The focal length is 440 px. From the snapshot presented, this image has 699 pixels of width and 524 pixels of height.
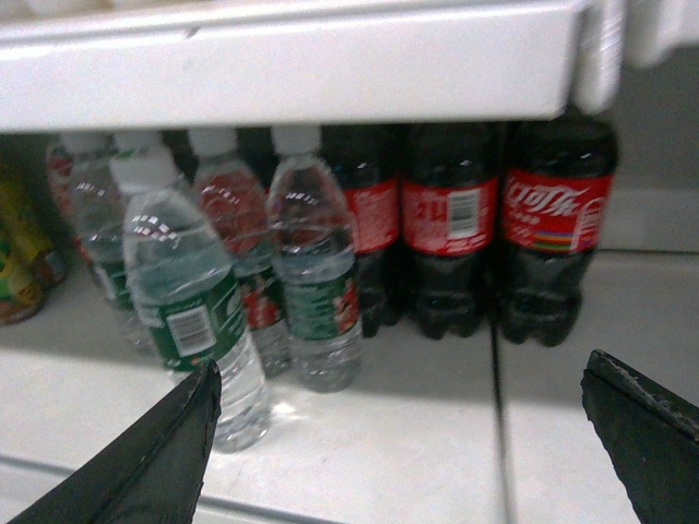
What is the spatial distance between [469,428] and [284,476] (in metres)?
0.145

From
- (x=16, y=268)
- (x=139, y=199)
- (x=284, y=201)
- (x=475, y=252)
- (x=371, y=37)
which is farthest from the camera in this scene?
(x=16, y=268)

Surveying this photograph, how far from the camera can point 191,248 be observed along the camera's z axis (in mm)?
260

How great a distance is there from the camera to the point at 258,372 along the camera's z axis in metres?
0.336

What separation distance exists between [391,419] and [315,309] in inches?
4.40

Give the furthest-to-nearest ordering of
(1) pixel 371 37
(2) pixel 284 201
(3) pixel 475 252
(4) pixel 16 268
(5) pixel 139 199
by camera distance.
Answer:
1. (4) pixel 16 268
2. (3) pixel 475 252
3. (2) pixel 284 201
4. (5) pixel 139 199
5. (1) pixel 371 37

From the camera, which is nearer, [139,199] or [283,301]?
[139,199]

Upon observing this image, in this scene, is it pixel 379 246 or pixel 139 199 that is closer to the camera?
pixel 139 199

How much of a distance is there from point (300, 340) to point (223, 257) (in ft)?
0.336

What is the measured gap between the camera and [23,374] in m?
0.435

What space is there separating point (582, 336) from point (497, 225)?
14.0 cm

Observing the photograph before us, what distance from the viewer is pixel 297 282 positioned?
31.8 centimetres

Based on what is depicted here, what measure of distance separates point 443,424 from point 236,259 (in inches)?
8.16

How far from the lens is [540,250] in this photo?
1.147 feet

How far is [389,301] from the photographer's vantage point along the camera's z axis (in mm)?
426

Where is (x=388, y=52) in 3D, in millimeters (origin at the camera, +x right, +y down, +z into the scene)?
(8, -58, 116)

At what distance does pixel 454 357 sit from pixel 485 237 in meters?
0.116

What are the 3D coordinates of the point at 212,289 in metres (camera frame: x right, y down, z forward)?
(-0.090, 0.012, 0.271)

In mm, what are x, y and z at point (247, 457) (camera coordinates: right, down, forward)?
(-83, 142, 331)

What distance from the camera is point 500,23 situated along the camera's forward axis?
10.6cm

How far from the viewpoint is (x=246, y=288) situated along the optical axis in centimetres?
34.3

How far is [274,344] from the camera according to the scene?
1.248ft

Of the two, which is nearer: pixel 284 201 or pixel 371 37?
pixel 371 37
